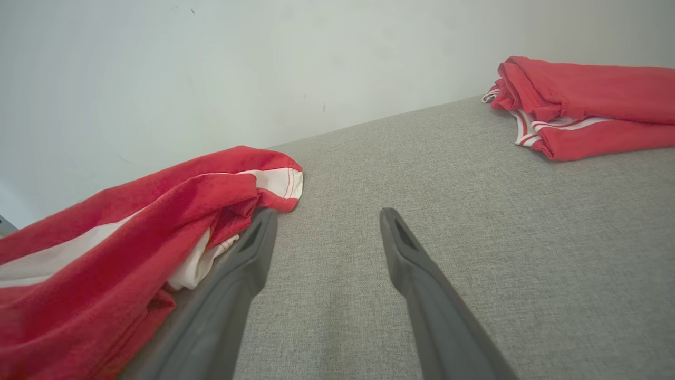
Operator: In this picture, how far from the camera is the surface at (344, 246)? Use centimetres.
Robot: Close to 19.9 cm.
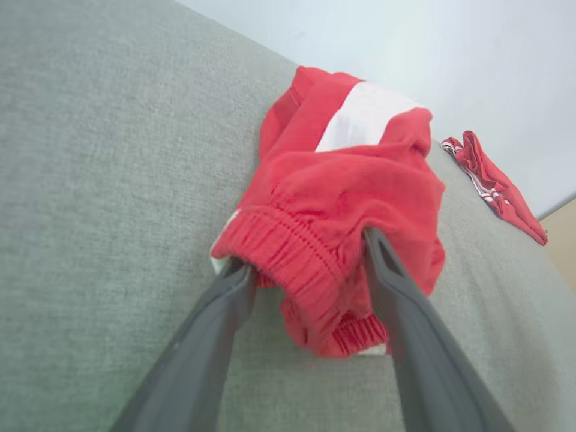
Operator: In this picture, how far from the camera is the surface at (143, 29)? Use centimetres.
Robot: Close to 22.0 cm.
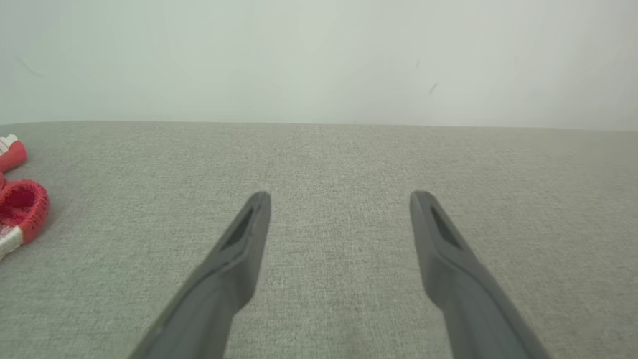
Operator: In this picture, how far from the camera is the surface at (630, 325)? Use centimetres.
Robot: Close to 17.1 cm.
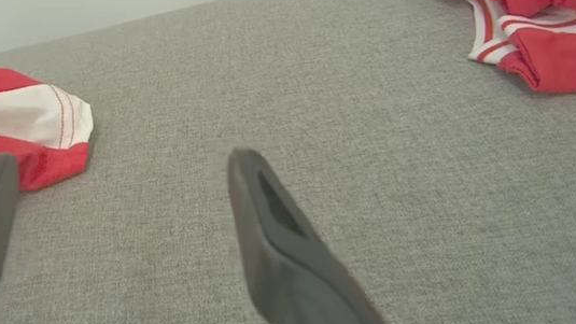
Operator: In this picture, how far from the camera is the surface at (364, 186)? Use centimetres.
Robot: Close to 22.3 cm.
